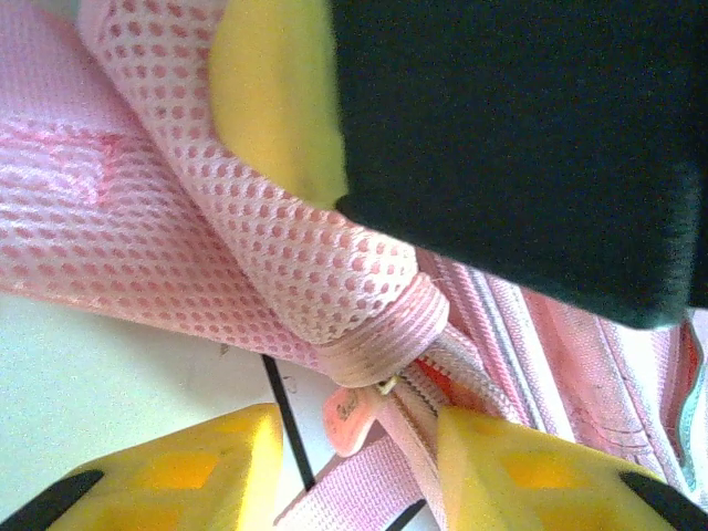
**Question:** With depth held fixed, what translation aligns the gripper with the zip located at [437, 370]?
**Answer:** 1.6 centimetres right, 1.4 centimetres up.

